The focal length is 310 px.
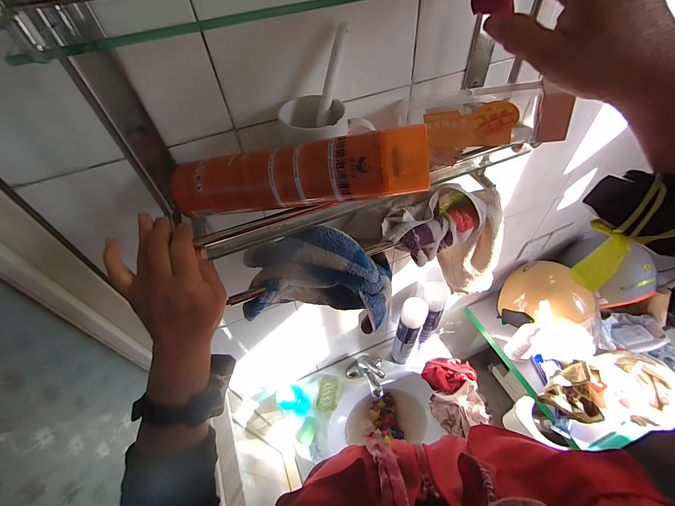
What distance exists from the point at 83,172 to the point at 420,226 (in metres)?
0.45

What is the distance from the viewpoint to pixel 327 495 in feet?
0.93

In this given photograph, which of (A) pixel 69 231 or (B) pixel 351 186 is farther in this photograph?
(A) pixel 69 231

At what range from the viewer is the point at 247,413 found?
1.01m

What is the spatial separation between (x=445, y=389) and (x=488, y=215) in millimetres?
637

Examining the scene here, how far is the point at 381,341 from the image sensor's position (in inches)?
40.01

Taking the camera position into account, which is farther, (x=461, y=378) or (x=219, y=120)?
(x=461, y=378)

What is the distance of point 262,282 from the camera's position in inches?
17.17

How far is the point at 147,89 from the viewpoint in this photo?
12.47 inches

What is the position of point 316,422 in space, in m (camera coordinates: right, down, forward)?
(-0.064, 0.511, 0.928)

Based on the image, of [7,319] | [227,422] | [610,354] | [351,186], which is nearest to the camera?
[351,186]

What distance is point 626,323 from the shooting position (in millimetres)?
997

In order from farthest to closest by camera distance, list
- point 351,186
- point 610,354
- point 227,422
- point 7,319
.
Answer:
point 610,354
point 227,422
point 7,319
point 351,186

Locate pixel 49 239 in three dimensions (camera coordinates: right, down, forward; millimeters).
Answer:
(-351, -16, 376)

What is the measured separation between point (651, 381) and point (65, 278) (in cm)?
134.7

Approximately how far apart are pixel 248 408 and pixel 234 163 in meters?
0.92

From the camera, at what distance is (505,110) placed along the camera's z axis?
14.12 inches

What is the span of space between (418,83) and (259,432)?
1.24 m

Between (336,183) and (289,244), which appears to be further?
(289,244)

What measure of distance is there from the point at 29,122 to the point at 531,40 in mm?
440

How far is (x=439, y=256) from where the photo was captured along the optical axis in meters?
0.66

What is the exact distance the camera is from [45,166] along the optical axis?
12.96 inches

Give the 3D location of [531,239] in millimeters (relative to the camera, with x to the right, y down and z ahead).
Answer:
(584, -40, 926)
